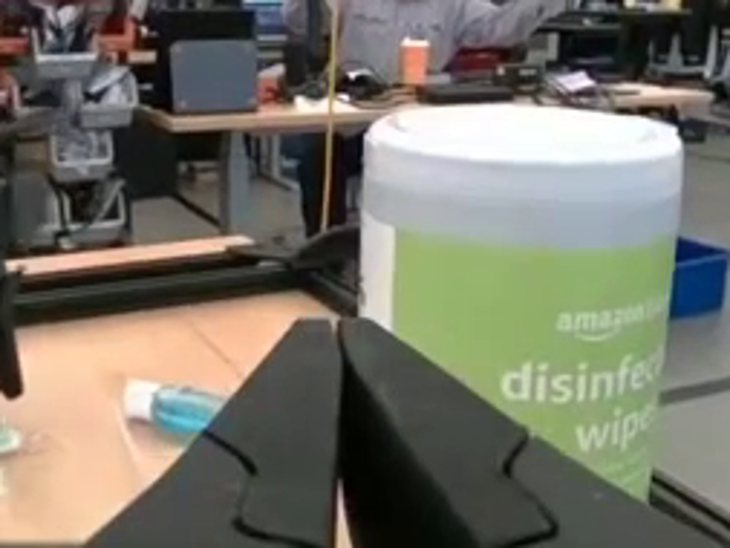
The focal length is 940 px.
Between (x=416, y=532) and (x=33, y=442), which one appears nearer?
(x=416, y=532)

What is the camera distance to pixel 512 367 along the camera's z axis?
0.31 metres

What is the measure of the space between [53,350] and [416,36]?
2.50 m

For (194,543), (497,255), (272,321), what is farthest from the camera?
(272,321)

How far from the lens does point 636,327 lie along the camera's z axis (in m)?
0.31

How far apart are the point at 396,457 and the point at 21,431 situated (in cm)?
50.9

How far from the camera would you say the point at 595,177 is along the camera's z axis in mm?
288

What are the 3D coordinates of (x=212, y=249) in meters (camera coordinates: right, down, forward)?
(-0.143, -0.023, 0.853)

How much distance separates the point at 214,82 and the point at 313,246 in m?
1.61

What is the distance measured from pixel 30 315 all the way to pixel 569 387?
0.50m

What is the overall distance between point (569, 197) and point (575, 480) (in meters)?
0.23

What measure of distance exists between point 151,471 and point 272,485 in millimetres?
464

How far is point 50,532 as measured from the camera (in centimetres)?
44.8

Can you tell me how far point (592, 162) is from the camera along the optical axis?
0.29 m

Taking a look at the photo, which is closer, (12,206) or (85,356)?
(12,206)

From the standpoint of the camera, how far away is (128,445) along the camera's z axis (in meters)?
0.53

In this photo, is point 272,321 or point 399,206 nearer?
point 399,206

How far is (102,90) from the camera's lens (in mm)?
2205

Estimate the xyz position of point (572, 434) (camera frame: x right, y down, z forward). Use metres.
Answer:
(0.064, 0.050, 0.313)

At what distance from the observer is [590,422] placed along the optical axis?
0.31 metres

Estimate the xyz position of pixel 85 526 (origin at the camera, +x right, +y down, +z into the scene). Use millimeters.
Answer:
(-137, 123, 453)

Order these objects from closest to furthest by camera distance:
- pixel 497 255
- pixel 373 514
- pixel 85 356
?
pixel 373 514 → pixel 497 255 → pixel 85 356

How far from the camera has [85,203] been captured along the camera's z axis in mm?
2286
